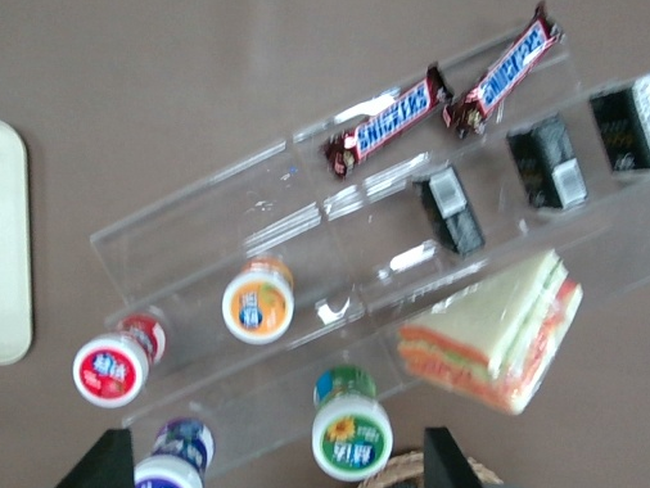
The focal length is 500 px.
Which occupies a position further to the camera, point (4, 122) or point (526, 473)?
point (526, 473)

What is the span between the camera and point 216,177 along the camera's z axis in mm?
532

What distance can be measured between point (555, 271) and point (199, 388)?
0.993ft

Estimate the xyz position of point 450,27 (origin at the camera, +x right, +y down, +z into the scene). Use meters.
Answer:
(0.129, -0.224, 0.521)

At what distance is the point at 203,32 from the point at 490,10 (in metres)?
0.297

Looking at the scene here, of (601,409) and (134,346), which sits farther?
(601,409)

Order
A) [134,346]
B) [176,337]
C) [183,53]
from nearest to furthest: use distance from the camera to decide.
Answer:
[134,346]
[183,53]
[176,337]

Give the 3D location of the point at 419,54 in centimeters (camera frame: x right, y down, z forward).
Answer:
(9.8, -19.7, 52.3)

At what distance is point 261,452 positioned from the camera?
0.420m

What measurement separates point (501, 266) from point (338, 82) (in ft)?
0.849

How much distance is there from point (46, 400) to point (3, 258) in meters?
0.169

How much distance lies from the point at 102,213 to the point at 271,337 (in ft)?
0.892

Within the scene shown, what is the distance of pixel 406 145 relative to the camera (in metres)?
0.533

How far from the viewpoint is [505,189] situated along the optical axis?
0.536 metres

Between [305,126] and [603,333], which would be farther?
[603,333]

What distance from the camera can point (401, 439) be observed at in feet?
1.880

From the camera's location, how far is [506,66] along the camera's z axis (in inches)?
19.25

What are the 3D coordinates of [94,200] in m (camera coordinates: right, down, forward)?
(-0.250, -0.047, 0.532)

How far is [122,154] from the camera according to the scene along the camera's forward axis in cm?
52.7

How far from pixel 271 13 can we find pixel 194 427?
0.409 meters

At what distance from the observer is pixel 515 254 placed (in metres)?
0.404

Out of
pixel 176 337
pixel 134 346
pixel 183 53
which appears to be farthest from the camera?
pixel 176 337

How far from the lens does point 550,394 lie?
1.876 ft
